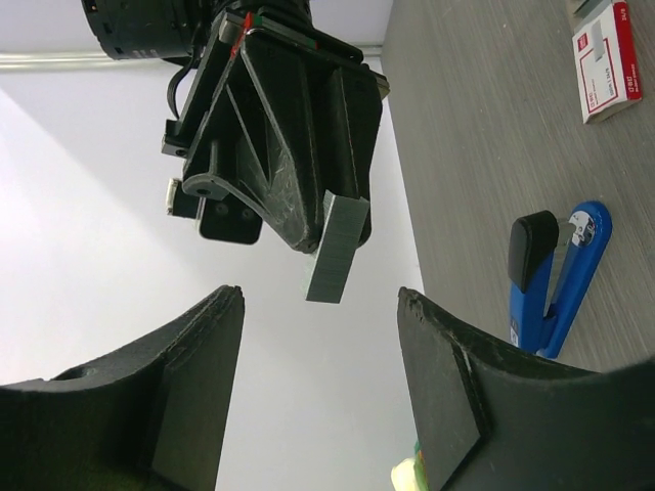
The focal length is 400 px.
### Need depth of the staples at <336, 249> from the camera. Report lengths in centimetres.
Estimated at 12.7 centimetres.

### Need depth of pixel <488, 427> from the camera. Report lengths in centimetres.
Estimated at 7.0 centimetres.

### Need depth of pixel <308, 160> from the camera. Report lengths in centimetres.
Estimated at 13.5 centimetres.

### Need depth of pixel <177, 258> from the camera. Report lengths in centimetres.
Estimated at 75.2 centimetres.

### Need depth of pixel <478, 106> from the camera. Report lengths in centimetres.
Estimated at 46.0 centimetres.

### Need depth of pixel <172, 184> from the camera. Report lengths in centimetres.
Estimated at 26.6 centimetres.

